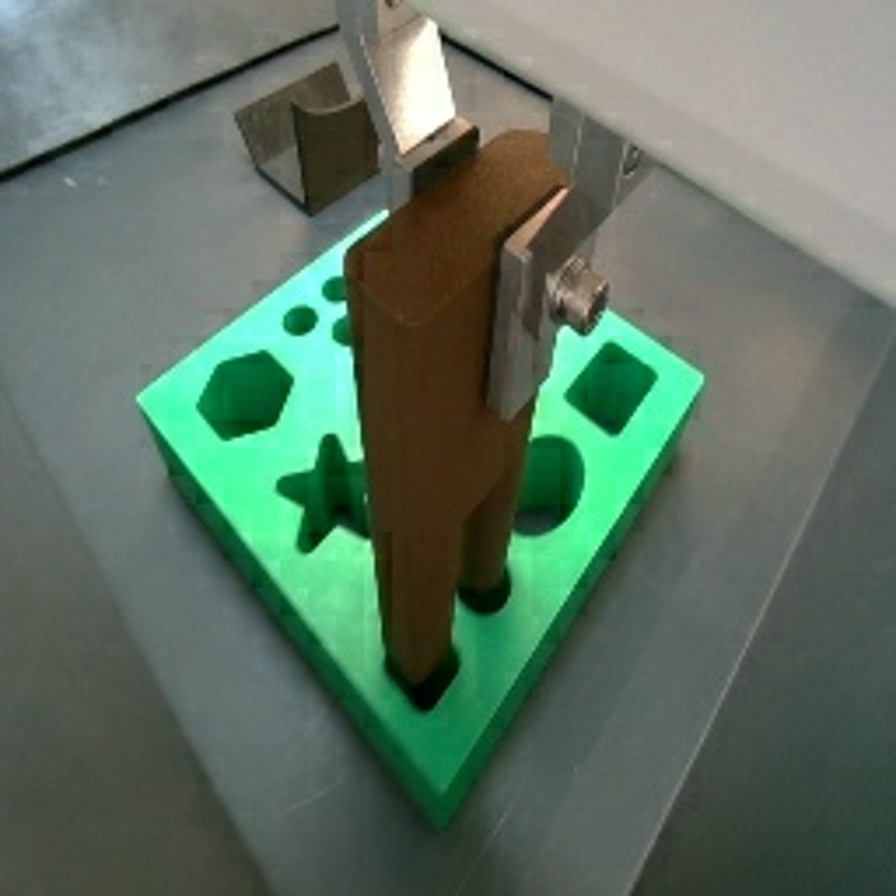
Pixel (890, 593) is 80 mm above the work surface.
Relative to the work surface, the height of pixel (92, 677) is 28 mm.
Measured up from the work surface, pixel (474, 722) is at 49 mm.
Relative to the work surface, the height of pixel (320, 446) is 48 mm.
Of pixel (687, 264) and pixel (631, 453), pixel (687, 264) is lower.
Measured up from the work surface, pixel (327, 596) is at 49 mm.
